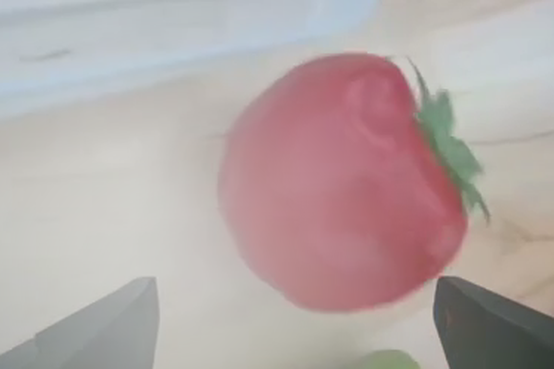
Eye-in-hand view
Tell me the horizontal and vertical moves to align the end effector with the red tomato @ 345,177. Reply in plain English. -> In the wrist camera view, aligning the jaws with the red tomato @ 345,177 takes a move of 11mm to the right and 27mm up.
